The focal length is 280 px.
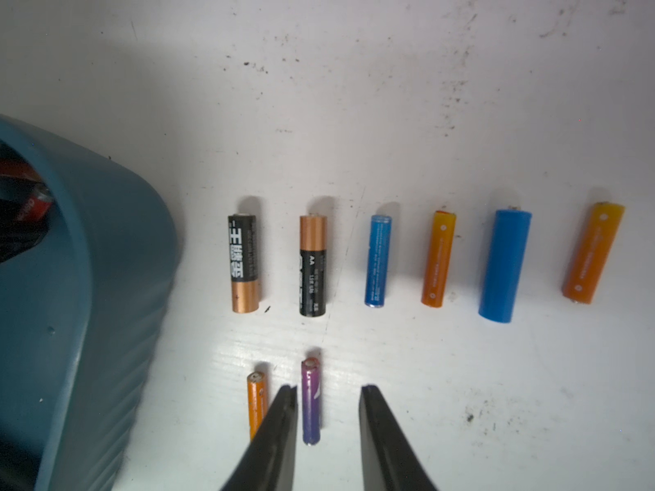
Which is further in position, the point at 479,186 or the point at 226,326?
the point at 226,326

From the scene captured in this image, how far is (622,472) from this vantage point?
0.15 metres

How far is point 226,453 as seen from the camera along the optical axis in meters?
0.17

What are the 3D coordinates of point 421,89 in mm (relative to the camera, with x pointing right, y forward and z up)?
(45, 133, 70)

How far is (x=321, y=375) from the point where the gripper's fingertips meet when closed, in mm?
64

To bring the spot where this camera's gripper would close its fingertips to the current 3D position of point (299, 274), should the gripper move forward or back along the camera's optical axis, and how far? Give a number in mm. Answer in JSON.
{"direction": "forward", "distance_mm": 55}

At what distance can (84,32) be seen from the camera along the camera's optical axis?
0.15m

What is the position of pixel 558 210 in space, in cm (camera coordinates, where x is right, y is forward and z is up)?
(10.9, 13.4, 1.5)

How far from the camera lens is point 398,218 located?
0.464 ft

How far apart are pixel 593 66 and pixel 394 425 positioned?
0.537 ft

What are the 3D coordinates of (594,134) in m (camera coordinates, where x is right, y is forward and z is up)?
(0.121, 0.128, 0.047)

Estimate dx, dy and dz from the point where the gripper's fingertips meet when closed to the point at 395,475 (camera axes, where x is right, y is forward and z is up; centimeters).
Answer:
(1.6, -3.6, 0.5)

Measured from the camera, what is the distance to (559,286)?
138 millimetres

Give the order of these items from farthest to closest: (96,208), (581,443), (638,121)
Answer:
(581,443) → (638,121) → (96,208)

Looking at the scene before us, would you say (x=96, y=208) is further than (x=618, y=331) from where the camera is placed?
No

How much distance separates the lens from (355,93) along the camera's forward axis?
0.448 ft

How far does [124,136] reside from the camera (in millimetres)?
152

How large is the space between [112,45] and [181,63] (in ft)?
0.14

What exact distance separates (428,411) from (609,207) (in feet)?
0.41

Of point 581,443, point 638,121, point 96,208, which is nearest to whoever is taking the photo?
point 96,208

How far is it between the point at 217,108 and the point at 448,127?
117 millimetres

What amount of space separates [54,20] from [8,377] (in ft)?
0.69

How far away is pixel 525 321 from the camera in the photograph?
14.1cm

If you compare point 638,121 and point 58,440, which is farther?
point 638,121

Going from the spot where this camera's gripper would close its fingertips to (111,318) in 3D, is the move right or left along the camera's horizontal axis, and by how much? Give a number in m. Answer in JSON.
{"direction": "left", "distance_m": 0.084}

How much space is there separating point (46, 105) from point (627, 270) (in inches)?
12.48

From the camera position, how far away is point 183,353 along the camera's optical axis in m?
0.17
